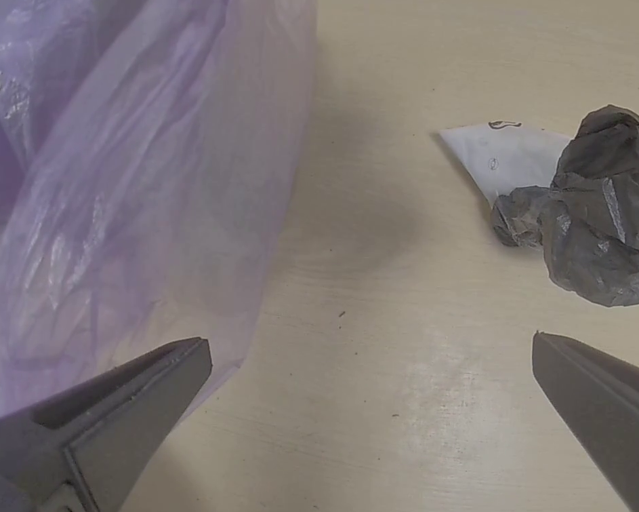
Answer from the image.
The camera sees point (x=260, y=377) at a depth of 28.9 centimeters.
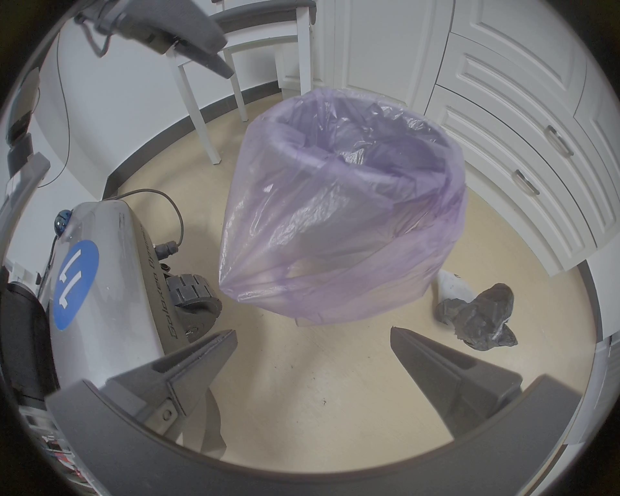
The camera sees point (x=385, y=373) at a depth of 24.2 centimeters.
